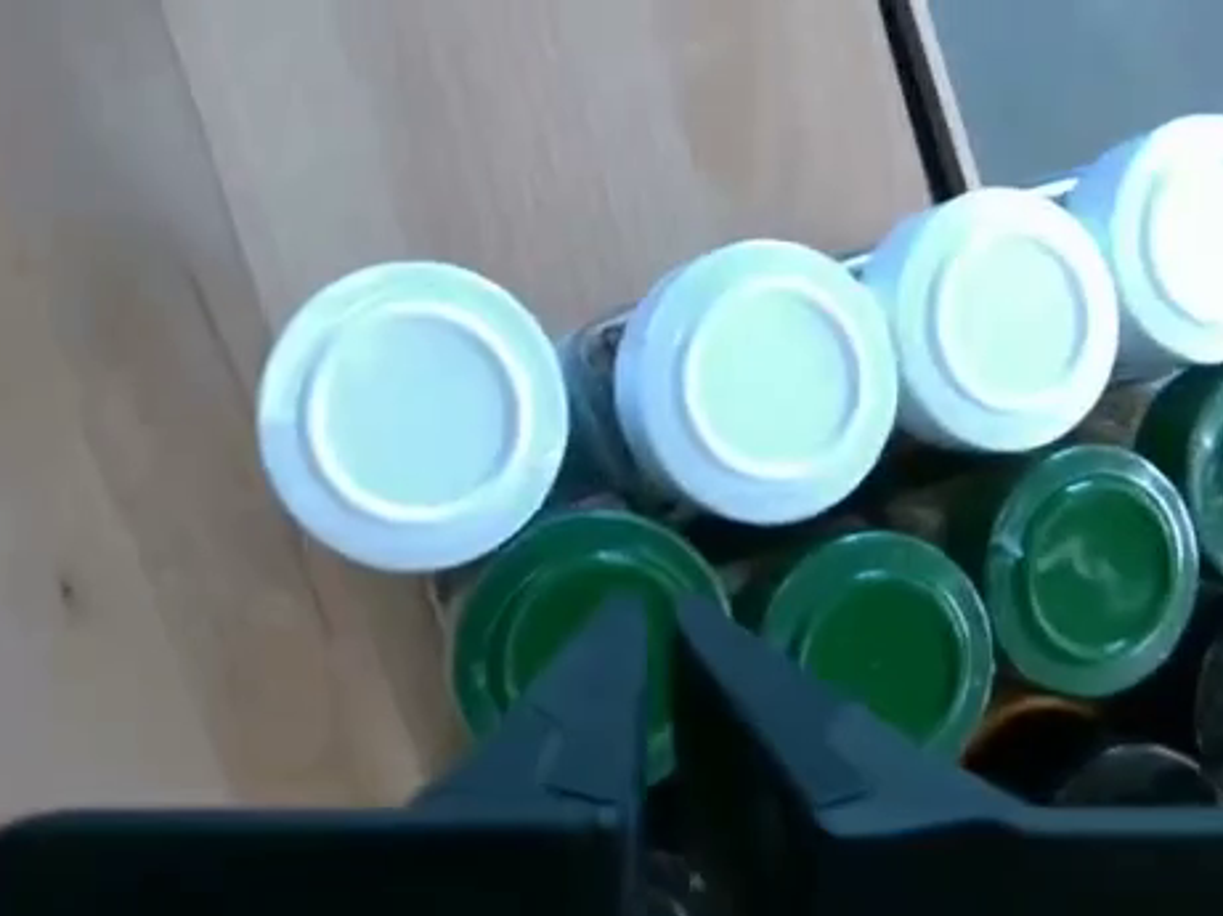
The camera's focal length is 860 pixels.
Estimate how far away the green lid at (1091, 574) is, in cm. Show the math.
Actual size ≈ 4.3 cm
Edge pixels: (1091, 447), (1091, 694)
Apparent size = 694 - 447 = 247 px
Depth = focal length × actual size / apparent size = 860 × 4.3 / 247 = 15.0 cm
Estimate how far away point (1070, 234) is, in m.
0.144
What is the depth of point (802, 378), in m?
0.136
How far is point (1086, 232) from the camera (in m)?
0.147
